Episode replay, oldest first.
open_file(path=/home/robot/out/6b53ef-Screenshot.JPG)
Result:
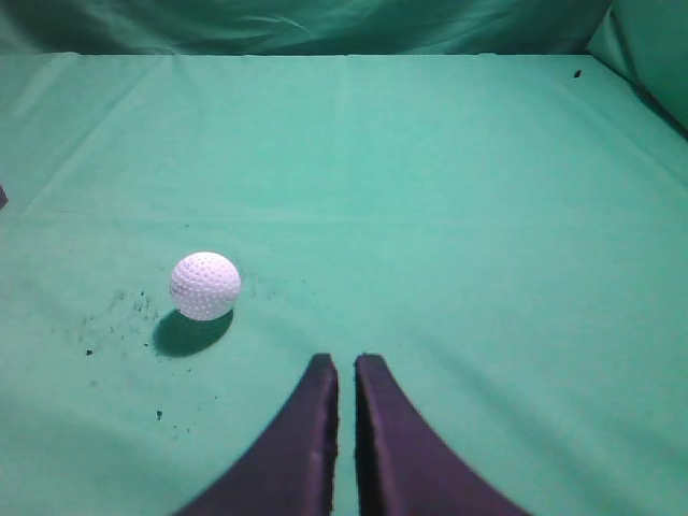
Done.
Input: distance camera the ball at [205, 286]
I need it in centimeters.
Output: 29.5 centimetres
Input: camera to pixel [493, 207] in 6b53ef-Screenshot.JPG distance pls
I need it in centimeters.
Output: 40.3 centimetres
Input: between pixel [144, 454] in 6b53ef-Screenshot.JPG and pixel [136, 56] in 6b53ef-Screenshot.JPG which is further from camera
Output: pixel [136, 56] in 6b53ef-Screenshot.JPG
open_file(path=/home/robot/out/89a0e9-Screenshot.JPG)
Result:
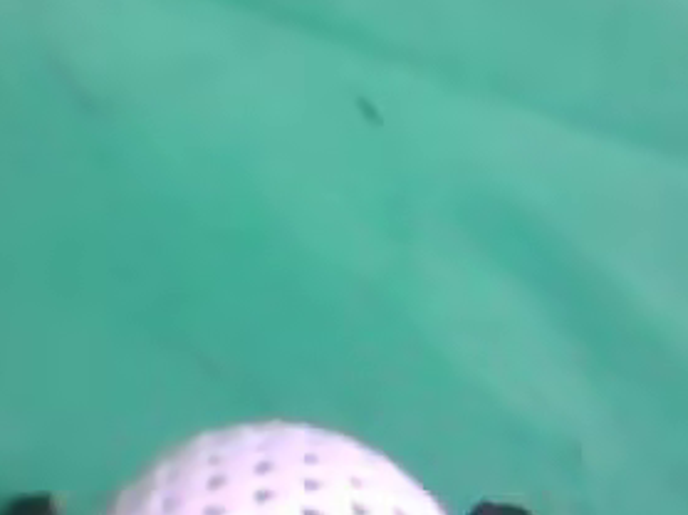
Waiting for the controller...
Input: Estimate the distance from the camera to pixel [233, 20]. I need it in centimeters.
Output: 18.0 centimetres
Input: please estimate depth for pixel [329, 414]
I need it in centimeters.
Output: 19.2 centimetres
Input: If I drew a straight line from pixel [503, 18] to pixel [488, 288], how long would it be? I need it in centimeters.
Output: 4.1 centimetres
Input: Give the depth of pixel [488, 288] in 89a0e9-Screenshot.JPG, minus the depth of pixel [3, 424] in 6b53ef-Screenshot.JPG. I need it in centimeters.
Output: -7.5 centimetres
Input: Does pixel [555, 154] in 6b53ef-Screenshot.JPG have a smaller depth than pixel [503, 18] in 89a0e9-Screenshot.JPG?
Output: no
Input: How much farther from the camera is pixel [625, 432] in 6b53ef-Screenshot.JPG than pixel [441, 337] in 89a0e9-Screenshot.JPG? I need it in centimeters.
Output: 6.1 centimetres
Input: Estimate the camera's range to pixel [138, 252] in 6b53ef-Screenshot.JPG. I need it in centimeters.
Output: 37.3 centimetres
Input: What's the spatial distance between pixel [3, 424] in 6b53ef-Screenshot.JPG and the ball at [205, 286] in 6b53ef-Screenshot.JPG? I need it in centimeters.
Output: 11.8 centimetres
